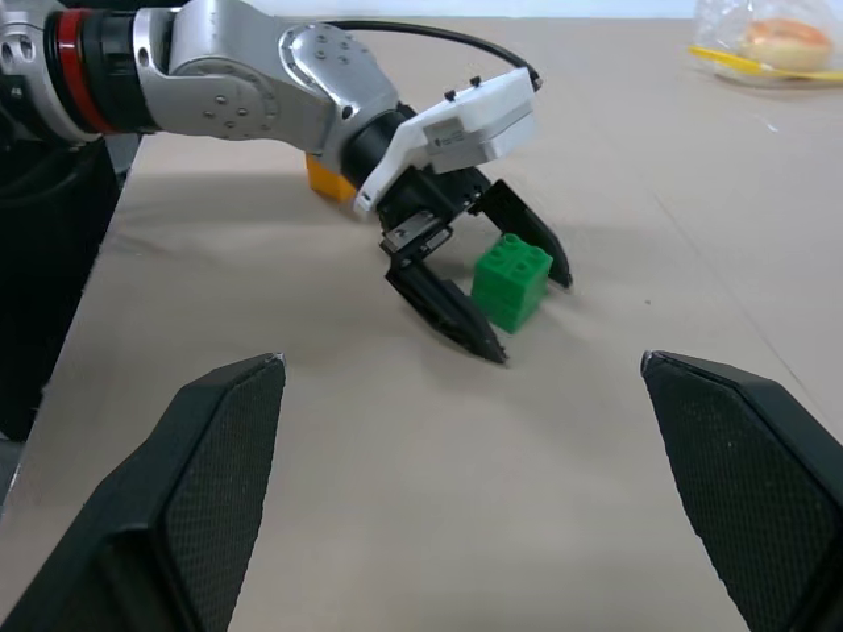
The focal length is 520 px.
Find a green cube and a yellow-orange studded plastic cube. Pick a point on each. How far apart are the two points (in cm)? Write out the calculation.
Green cube: at (510, 275), depth ~ 26.3 cm
Yellow-orange studded plastic cube: at (326, 183), depth ~ 35.0 cm
Gap in the image plane ~ 12.8 cm
Depth gap = 35.0 - 26.3 = 8.7 cm
Total distance = sqrt(gap in the image plane**2 + depth gap**2) = sqrt(12.8**2 + 8.7**2) = 15.5 cm
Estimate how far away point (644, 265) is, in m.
0.321
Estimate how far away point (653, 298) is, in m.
0.300
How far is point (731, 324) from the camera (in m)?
0.288
